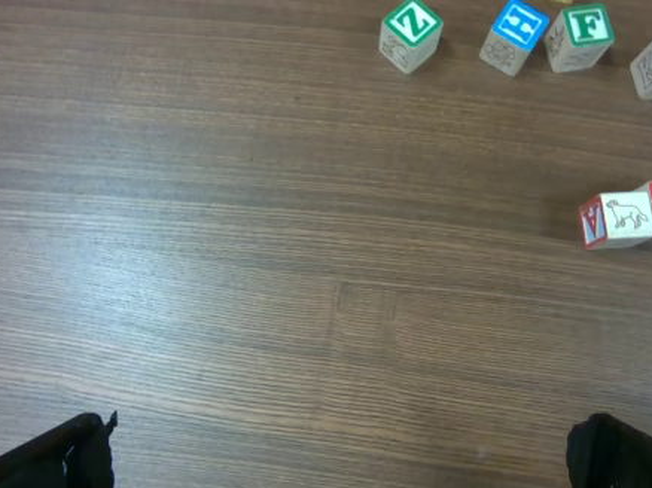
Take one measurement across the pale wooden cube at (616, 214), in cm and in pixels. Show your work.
Physical size: about 3.4 cm
Edge pixels: (614, 192), (620, 247)
Size in the image = sqrt((620 - 614)^2 + (247 - 192)^2) = 55 px
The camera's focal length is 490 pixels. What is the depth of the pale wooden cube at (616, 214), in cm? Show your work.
Distance from the camera = focal length * physical size / size in the image = 490 * 3.4 / 55 = 30.3 cm
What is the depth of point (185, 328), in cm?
30.7
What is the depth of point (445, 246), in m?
0.318
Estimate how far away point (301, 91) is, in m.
0.340
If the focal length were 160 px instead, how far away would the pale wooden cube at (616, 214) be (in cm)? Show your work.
Distance from the camera = focal length * physical size / size in the image = 160 * 3.4 / 55 = 9.9 cm
